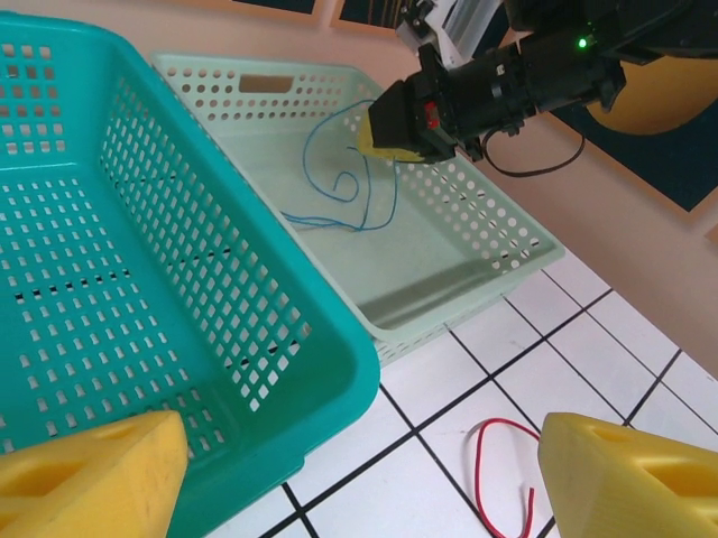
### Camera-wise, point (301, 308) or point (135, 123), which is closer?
point (301, 308)

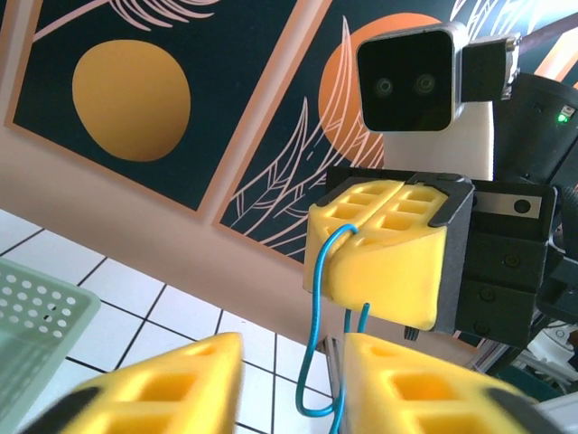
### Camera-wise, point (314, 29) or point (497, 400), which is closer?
point (497, 400)

